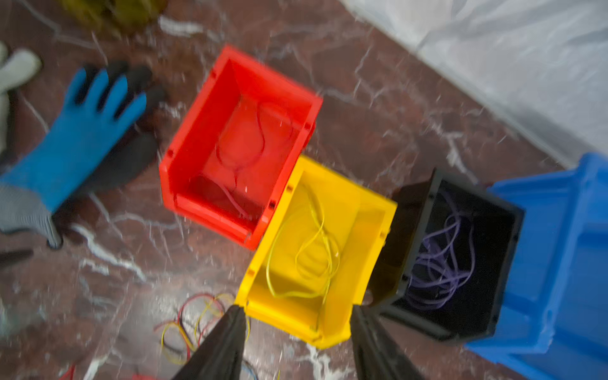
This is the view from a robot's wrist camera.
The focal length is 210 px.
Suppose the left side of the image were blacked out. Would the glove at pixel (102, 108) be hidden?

Yes

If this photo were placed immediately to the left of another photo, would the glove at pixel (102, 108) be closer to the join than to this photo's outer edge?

No

